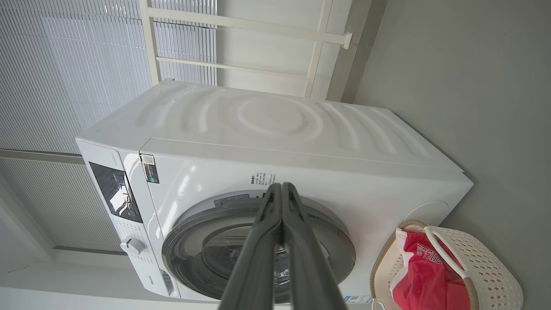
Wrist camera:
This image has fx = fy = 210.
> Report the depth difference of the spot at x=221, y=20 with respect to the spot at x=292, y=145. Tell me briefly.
54.0 cm.
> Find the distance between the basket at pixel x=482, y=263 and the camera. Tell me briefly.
Looks like 34.7 cm.
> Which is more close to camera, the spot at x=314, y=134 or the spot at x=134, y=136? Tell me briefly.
The spot at x=134, y=136, by the look of it.
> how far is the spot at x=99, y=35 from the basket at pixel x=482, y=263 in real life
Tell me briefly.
Around 171.0 cm.
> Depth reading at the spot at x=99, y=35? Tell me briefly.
109.1 cm from the camera.
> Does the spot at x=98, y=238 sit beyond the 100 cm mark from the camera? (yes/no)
yes
